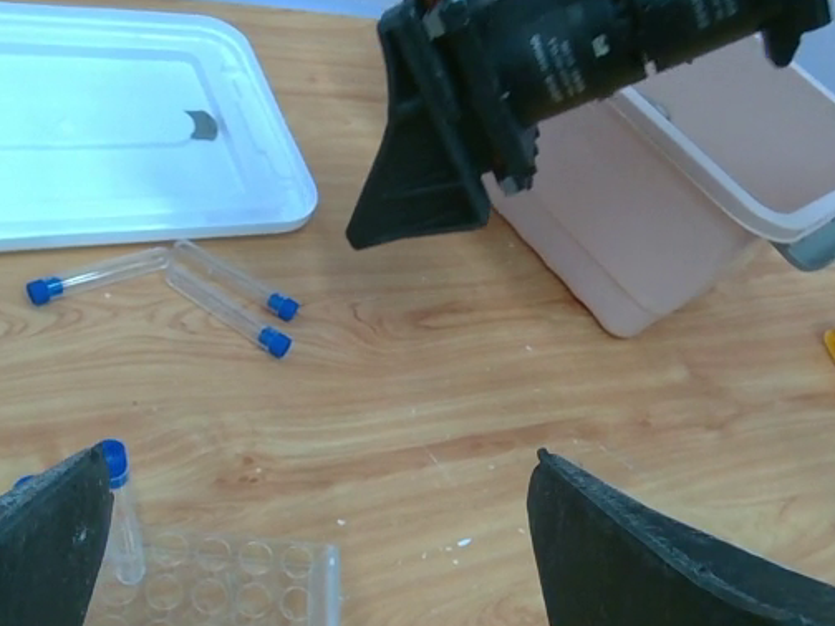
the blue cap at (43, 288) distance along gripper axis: 202 millimetres.
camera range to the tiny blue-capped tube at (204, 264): 440 millimetres.
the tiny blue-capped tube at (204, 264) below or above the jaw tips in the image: Above.
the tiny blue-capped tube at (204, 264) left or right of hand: Left.
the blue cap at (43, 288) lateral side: Left.
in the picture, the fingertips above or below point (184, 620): Above.
